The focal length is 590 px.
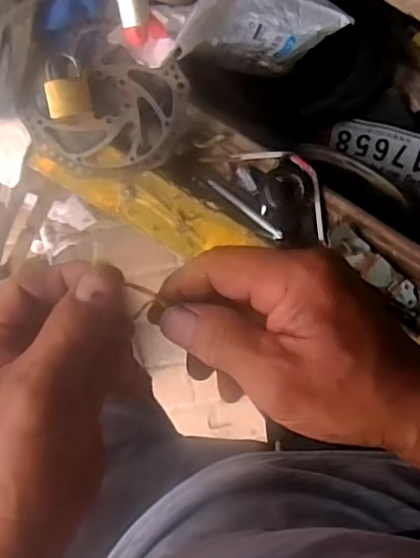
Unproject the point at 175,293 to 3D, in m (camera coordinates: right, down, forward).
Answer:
(-0.016, 0.007, 0.282)

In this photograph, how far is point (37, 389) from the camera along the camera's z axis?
0.242m

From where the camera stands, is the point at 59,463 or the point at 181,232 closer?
the point at 59,463

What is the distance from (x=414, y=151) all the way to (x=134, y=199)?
0.364 meters

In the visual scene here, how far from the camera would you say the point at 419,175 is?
0.720 metres

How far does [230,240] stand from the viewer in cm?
55.6

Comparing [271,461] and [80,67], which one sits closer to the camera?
[271,461]

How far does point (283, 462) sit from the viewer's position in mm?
371

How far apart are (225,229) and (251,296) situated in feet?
0.975

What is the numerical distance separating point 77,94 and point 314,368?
398mm

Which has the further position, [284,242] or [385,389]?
[284,242]

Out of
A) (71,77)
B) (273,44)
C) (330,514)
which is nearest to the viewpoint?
(330,514)

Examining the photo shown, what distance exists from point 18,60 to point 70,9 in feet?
0.216

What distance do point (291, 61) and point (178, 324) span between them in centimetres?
49.2

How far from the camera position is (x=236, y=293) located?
0.267 m

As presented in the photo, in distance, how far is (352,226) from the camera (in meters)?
0.588

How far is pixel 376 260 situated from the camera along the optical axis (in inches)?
22.99

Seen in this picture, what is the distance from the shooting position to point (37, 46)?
1.747ft

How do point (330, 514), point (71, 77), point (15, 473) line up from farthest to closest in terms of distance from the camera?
point (71, 77) → point (330, 514) → point (15, 473)

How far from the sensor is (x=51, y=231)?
3.869 feet

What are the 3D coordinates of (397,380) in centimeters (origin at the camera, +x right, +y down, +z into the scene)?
(7.9, 4.3, 24.5)

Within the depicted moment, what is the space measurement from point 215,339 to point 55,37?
1.277 ft

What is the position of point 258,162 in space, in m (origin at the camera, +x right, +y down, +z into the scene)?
(0.047, -0.113, 0.577)
